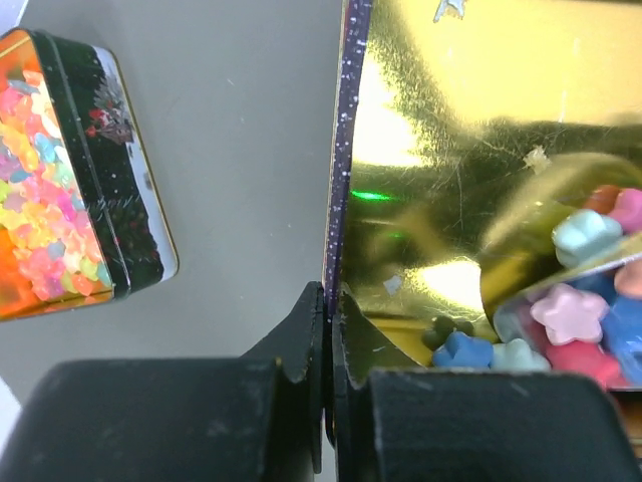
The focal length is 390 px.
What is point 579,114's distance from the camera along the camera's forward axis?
0.527ft

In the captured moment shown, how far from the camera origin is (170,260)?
0.282 metres

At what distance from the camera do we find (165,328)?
1.014ft

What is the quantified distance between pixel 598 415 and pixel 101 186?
271 millimetres

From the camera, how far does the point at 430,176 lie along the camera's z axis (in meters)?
0.175

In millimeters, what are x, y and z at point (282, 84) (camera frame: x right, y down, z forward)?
(-26, -92, 230)

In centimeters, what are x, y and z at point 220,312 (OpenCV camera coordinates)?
(-7.7, 5.2, 28.4)

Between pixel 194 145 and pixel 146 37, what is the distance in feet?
0.254

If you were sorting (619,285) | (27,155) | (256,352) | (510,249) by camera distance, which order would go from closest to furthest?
(256,352) → (619,285) → (510,249) → (27,155)

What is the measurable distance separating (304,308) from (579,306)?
113 mm

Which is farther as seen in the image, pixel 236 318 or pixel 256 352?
pixel 236 318

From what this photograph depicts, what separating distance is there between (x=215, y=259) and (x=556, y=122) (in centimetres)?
21.7

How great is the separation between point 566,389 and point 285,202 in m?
0.221

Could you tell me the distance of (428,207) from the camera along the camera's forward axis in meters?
0.179

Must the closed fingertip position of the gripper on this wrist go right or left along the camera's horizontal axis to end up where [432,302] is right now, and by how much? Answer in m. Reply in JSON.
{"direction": "right", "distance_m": 0.051}

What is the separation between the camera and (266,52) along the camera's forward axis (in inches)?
9.02

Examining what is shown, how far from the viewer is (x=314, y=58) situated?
219mm

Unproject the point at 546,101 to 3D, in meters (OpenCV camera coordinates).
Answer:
(0.092, -0.058, 0.161)

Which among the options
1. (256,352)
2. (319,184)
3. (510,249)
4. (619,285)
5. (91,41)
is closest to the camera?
(256,352)

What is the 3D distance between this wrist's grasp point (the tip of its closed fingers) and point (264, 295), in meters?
0.126

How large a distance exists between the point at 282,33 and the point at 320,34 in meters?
0.024

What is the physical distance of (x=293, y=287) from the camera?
25.6 centimetres

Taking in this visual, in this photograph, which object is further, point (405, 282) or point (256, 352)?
point (405, 282)

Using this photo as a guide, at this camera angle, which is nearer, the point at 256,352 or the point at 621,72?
the point at 256,352

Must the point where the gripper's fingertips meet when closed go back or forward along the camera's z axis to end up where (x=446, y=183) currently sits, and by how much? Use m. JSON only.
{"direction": "forward", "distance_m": 0.026}

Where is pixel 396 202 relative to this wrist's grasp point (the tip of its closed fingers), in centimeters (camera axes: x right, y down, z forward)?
(3.1, -3.7, 3.1)

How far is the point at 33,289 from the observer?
34.3cm
